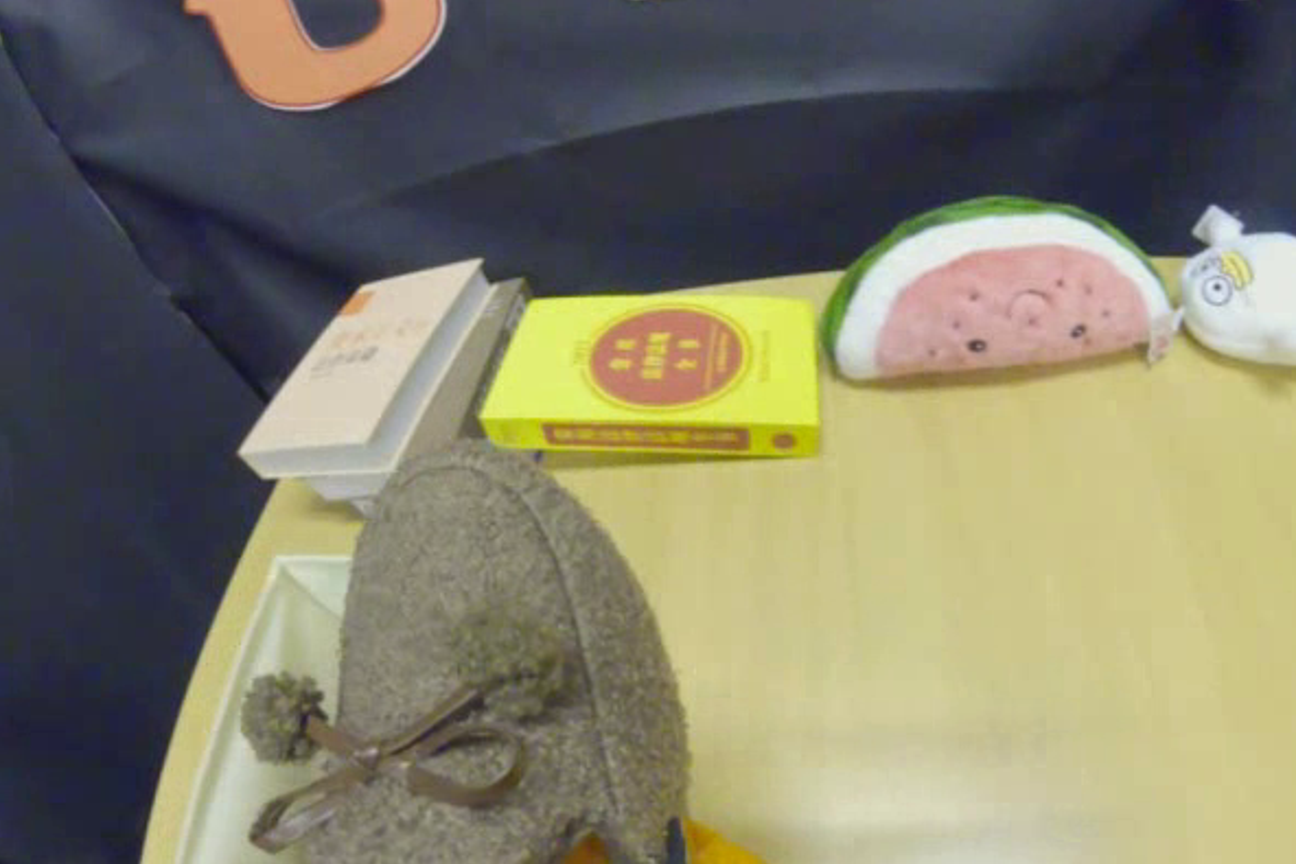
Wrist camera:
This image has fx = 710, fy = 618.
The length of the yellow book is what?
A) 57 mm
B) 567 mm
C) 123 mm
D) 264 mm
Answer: D) 264 mm
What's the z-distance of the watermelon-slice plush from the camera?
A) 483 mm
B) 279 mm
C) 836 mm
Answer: A) 483 mm
